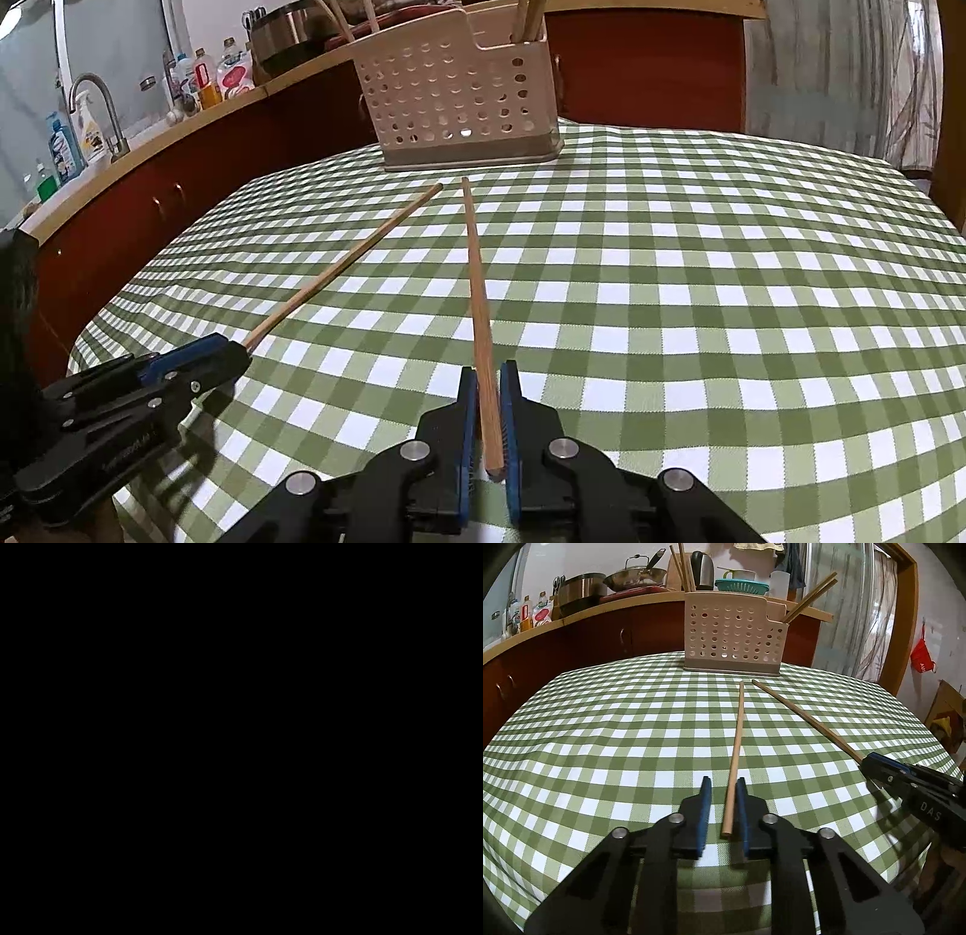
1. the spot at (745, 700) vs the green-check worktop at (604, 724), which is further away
The spot at (745, 700).
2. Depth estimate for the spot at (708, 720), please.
198 millimetres.
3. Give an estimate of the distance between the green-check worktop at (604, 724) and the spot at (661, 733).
76 millimetres.
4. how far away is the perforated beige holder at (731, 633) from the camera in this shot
277 millimetres.
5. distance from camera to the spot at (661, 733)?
175 millimetres.
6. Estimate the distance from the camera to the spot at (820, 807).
120 millimetres.
